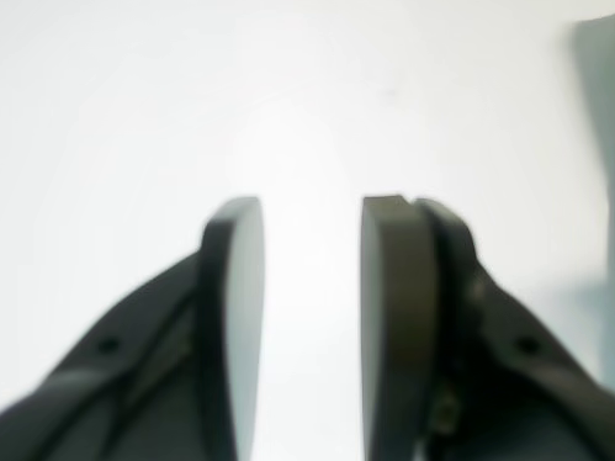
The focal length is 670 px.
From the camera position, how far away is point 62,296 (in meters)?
0.26

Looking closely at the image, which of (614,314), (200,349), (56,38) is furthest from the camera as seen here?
(56,38)

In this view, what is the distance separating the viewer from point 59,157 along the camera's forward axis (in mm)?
280

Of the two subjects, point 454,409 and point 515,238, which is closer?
point 454,409

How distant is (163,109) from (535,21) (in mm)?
149

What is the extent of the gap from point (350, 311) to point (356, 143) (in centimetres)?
6.5

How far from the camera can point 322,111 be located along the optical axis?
0.26 metres

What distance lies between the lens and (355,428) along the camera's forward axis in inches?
8.66

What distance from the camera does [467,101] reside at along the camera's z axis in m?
0.25

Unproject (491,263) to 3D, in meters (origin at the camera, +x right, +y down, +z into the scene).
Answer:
(0.064, 0.012, 0.231)

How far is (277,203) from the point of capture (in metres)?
0.25

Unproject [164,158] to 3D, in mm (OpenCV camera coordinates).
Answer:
(-56, -28, 270)

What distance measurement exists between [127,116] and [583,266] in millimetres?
186

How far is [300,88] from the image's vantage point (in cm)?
26.9

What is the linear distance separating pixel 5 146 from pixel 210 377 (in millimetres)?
235

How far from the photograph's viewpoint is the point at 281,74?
0.27 meters

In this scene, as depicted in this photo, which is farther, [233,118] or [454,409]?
[233,118]

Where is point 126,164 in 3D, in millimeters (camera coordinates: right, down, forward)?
(-72, -26, 273)

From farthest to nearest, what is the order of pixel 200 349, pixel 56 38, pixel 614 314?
pixel 56 38, pixel 614 314, pixel 200 349

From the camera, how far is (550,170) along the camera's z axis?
238mm

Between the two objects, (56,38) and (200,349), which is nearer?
(200,349)

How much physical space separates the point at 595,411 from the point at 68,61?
0.911ft

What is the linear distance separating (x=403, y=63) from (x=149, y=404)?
21.0 centimetres
